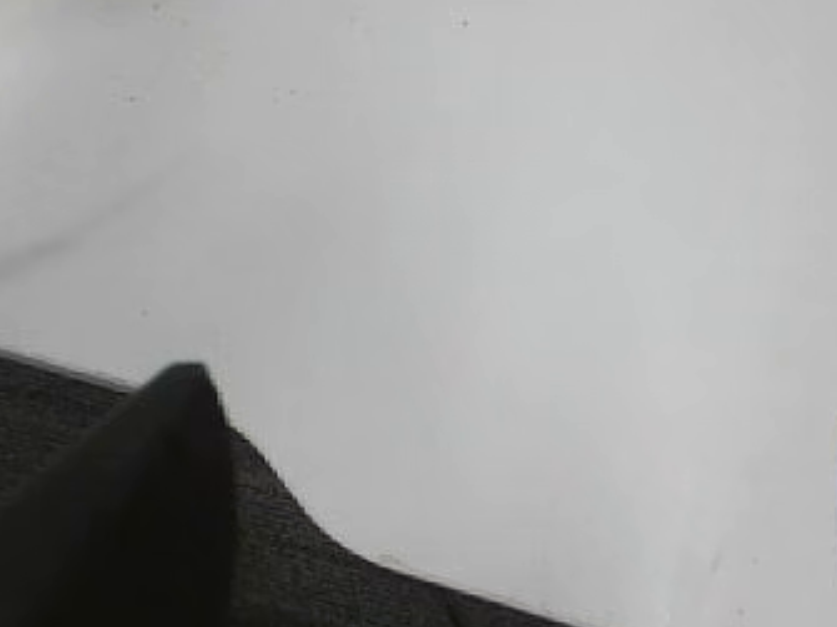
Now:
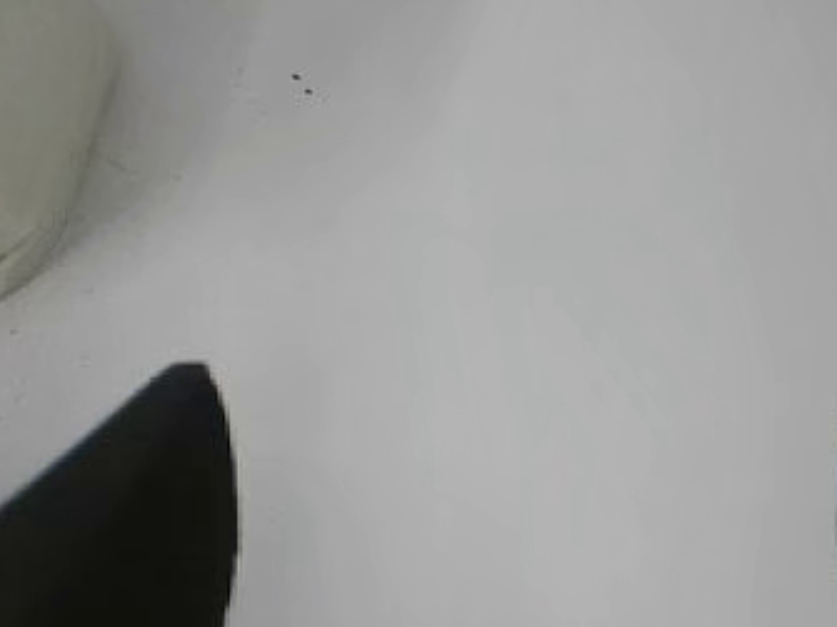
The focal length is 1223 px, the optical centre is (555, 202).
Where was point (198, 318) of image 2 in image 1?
[344, 41]
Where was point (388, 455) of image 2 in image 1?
[523, 229]
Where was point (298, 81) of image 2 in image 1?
out of view
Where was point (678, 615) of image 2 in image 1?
[795, 465]
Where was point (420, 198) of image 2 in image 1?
out of view
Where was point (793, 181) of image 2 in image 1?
out of view
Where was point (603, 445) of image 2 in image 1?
[753, 269]
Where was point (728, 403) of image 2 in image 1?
out of view
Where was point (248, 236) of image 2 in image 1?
out of view
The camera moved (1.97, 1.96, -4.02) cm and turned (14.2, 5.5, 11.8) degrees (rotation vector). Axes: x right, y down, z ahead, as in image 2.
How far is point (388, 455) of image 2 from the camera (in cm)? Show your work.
Match in image 1: (523, 229)
Lens distortion: small
Corrected for the turn = (523, 229) rotated by (-14.2, -5.5, -11.8) degrees = (440, 559)
Shift in y = 559 − 455 = 104 px
Pixels from centre = 559 − 202 = 357 px
Depth = (focal length × move down − pixels from centre × move ahead) / shift = (1223 × 1.96 − 357 × (-4.02)) / 104 = (2397.08 − (-1435.14)) / 104 = 3832.22 / 104 = 36.8 cm
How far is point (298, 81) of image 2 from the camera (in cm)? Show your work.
Match in image 1: out of view, so can't triangulate
Estimated depth ≈ 46.3 cm
